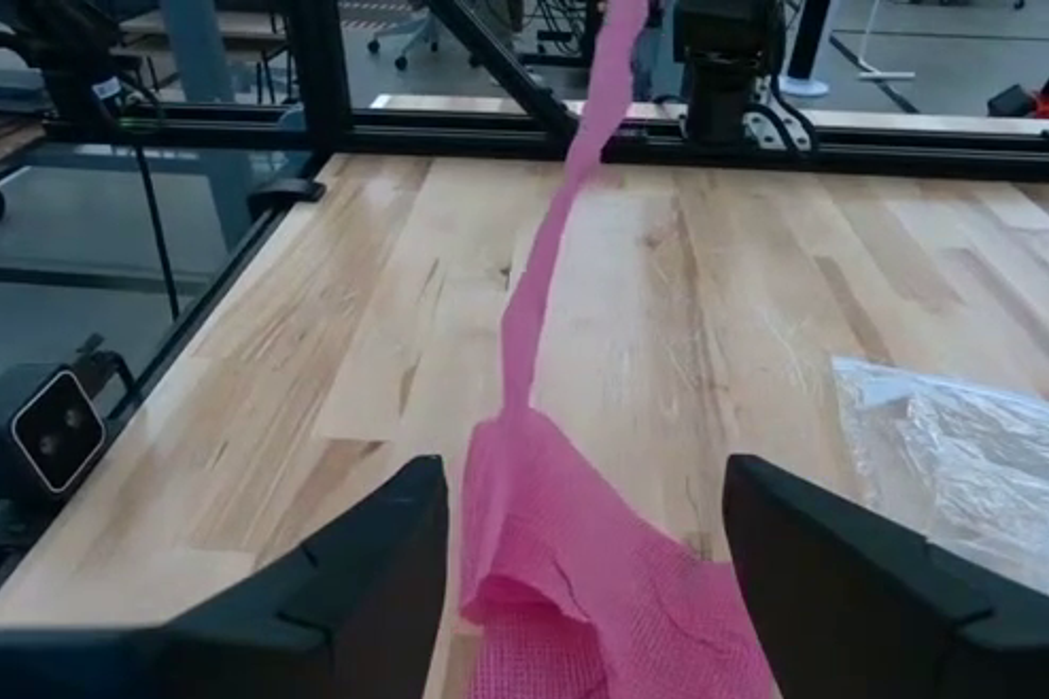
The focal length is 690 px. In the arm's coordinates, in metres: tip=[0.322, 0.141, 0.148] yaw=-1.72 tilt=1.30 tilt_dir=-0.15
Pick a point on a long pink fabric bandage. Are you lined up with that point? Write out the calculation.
Long pink fabric bandage: at (623, 678)
Spot straight below the gripper: below the picture
Offset right in the picture ~ 0.024 m
Offset up in the picture ~ 0.058 m
Picture right, in the arm's axes = (cos(yaw), sin(yaw)) = (cos(-1.72), sin(-1.72)) = (-0.149, -0.989)
Picture up, in the arm's axes = (-sin(yaw), cos(yaw)) = (0.989, -0.149)
Move = offset right * picture right + offset up * picture up = 0.024 * (-0.149, -0.989) + 0.058 * (0.989, -0.149) = (0.054, -0.032) m
Goal = tip + move = (0.322, 0.141) + (0.054, -0.032) = (0.376, 0.109) m
Length of the move = sqrt(0.054**2 + (-0.032)**2) = 0.063 m
Lined up (within 0.02 m)? 0.063 >= 0.02, so no
